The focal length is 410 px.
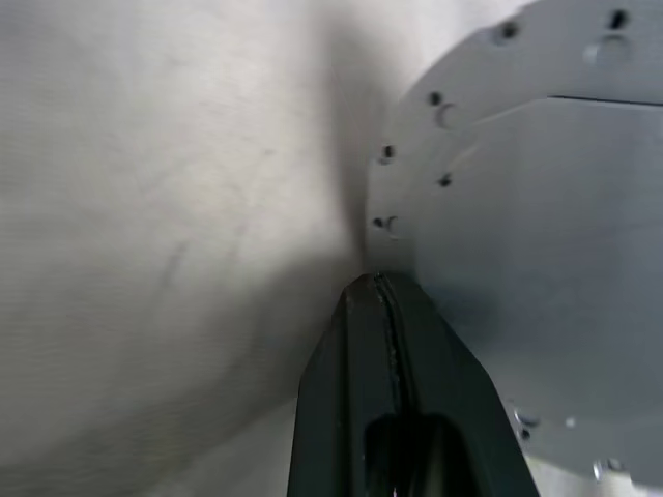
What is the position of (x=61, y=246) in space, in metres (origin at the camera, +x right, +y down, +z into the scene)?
(-0.041, -0.001, 0.062)

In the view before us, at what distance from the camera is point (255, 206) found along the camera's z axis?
0.09m

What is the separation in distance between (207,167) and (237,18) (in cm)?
3.4

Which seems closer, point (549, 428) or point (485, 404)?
point (485, 404)

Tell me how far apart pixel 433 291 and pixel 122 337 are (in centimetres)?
6.1

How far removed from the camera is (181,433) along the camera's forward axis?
0.07m

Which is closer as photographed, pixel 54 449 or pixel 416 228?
pixel 54 449

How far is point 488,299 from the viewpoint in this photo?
83 millimetres

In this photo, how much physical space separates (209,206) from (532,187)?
5.8cm

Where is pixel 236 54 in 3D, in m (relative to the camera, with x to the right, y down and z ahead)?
(-0.020, -0.041, 0.085)

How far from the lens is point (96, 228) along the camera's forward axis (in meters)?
0.07

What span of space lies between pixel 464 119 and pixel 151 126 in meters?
0.06

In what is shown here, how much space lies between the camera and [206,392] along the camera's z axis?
75 millimetres

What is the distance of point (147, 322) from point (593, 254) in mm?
76

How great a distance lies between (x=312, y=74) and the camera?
10.1 cm

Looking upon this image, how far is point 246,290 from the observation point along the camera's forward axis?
8.2 cm

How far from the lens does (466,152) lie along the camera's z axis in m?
0.08

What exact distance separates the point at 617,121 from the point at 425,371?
0.162ft

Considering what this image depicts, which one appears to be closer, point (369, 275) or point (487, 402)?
point (487, 402)

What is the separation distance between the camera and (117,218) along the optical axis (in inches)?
2.64

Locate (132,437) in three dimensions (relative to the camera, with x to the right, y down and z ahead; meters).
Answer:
(-0.032, 0.030, 0.067)
